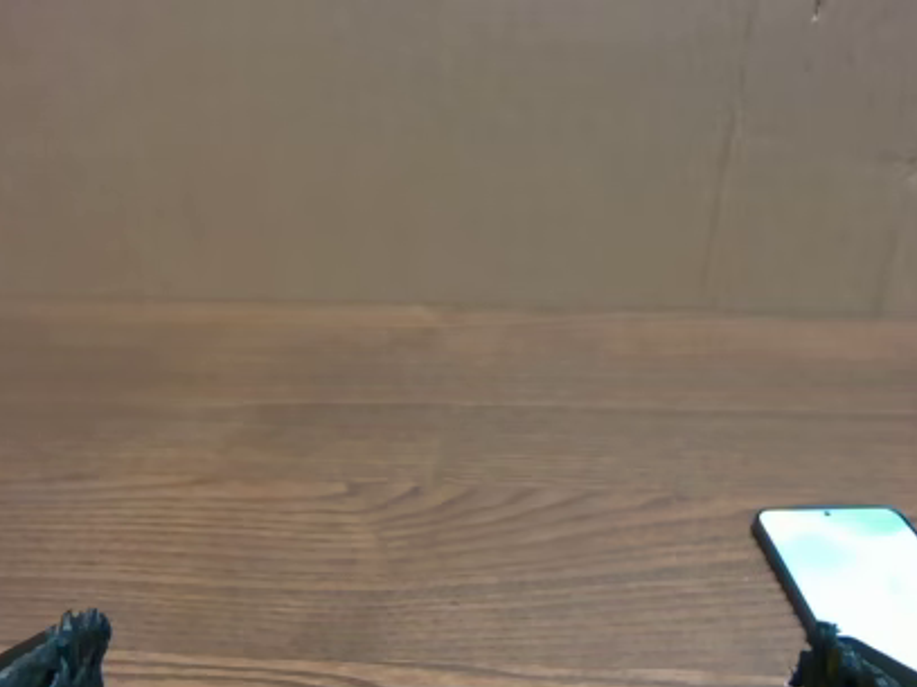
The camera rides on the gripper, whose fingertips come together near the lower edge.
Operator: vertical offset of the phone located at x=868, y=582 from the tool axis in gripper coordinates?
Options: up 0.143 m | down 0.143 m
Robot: down 0.143 m
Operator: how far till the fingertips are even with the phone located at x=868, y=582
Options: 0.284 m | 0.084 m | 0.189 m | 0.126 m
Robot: 0.189 m
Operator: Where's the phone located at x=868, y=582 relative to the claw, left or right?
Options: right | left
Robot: right
